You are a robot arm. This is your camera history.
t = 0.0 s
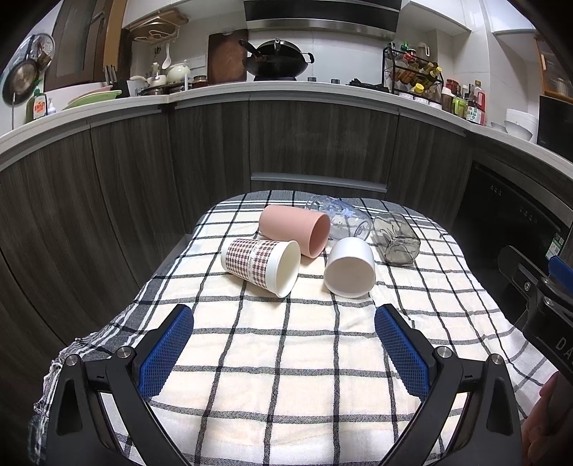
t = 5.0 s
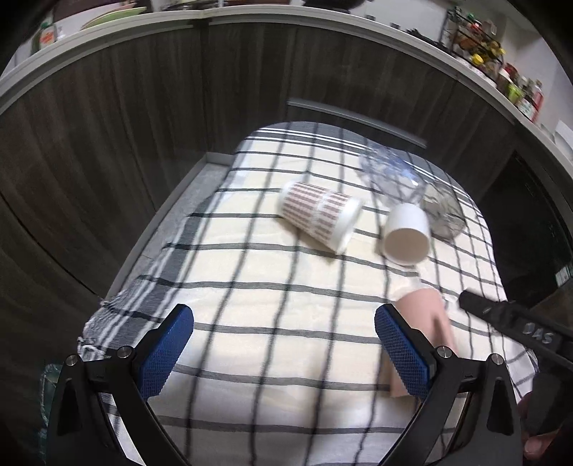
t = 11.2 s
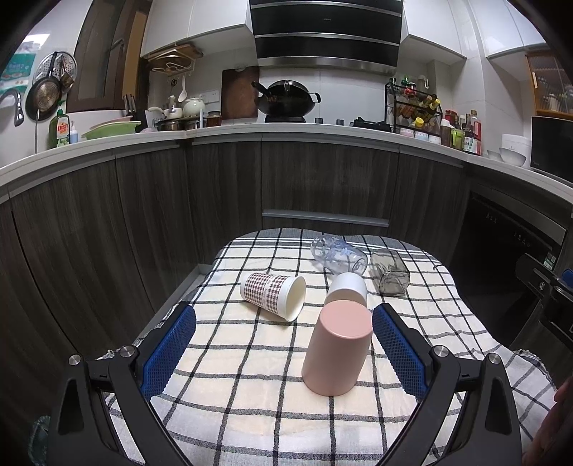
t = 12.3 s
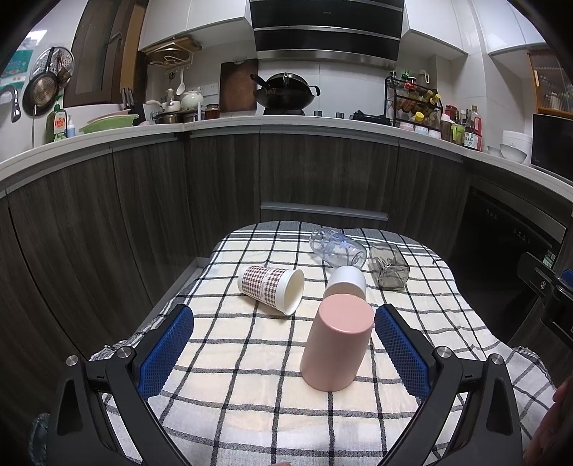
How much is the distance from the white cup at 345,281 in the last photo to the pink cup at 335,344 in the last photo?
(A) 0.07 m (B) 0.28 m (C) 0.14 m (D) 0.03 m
(C) 0.14 m
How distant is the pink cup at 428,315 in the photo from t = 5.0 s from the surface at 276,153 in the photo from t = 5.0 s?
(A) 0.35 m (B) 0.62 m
(A) 0.35 m
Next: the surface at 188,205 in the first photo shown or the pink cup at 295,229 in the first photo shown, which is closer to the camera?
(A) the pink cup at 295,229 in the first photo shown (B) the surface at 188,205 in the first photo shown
(A) the pink cup at 295,229 in the first photo shown
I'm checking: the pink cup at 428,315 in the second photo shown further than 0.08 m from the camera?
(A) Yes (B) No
(A) Yes
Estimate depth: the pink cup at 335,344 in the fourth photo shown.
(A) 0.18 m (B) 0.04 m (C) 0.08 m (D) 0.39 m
(A) 0.18 m
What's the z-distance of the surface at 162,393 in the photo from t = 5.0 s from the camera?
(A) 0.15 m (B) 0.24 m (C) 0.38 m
(A) 0.15 m
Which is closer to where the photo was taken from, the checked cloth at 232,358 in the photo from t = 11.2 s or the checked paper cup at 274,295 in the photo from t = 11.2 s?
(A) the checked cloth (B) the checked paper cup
(A) the checked cloth
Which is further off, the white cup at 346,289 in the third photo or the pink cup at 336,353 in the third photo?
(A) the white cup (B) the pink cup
(A) the white cup
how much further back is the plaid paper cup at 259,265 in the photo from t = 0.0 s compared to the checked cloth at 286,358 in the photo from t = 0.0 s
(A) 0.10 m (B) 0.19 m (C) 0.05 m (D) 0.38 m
(C) 0.05 m
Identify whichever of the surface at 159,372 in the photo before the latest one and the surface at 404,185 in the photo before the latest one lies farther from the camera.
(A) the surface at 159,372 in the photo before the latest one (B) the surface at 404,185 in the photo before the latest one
(B) the surface at 404,185 in the photo before the latest one
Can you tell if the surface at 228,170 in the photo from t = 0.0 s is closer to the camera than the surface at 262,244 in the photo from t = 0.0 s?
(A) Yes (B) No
(B) No
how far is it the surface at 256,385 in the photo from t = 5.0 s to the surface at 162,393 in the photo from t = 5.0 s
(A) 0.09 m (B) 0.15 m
(A) 0.09 m
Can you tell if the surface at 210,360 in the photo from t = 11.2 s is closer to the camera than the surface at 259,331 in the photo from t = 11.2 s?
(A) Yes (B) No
(A) Yes
